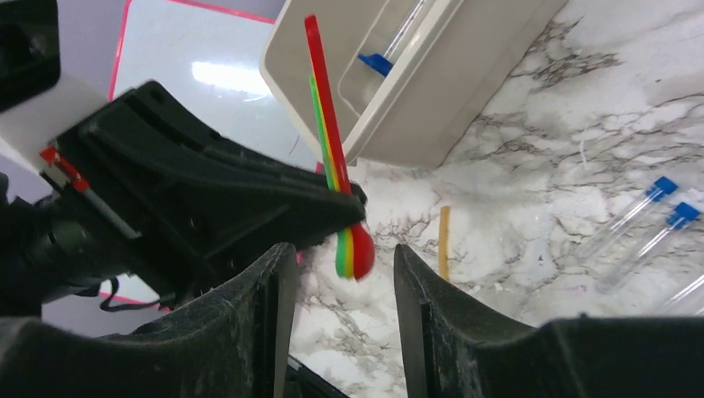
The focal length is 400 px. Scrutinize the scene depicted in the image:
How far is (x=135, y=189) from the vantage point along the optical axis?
168 millimetres

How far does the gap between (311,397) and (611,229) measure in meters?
0.398

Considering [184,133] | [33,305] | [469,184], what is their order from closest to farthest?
[184,133] → [33,305] → [469,184]

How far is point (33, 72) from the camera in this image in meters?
0.162

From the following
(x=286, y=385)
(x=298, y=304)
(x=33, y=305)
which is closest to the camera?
(x=33, y=305)

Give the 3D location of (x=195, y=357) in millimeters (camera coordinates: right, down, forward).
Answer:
(-24, 25, 61)

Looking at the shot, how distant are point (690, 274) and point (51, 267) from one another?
1.256 ft

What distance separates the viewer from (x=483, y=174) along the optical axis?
38.2 cm

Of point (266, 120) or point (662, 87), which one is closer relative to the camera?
point (662, 87)

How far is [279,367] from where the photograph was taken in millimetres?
119

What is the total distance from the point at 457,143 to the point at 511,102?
0.066 metres

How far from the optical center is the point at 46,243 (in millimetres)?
191

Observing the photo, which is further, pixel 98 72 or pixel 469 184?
pixel 98 72

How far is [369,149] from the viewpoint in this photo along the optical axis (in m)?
0.326

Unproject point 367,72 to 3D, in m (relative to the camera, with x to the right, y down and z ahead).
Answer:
(0.019, -0.159, 0.497)

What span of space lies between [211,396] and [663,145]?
0.336 metres

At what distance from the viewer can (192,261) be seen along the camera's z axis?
189 mm

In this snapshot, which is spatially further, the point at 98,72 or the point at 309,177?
the point at 98,72

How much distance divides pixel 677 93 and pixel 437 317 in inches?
12.27

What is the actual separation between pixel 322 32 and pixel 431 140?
0.189 metres

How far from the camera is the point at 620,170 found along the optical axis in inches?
11.69

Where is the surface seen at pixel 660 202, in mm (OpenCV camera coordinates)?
(220, 2, 275)

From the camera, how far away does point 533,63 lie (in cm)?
36.1
